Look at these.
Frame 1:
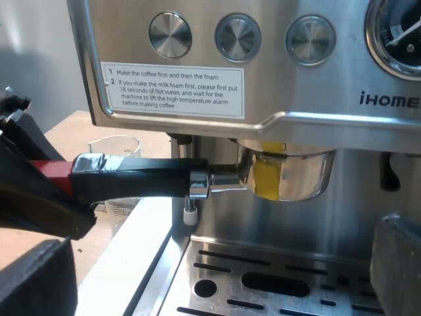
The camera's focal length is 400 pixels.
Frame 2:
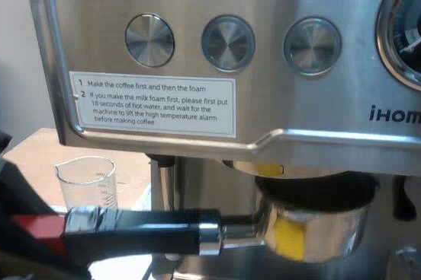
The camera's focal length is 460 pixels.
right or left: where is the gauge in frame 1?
right

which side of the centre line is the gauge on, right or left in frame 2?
right

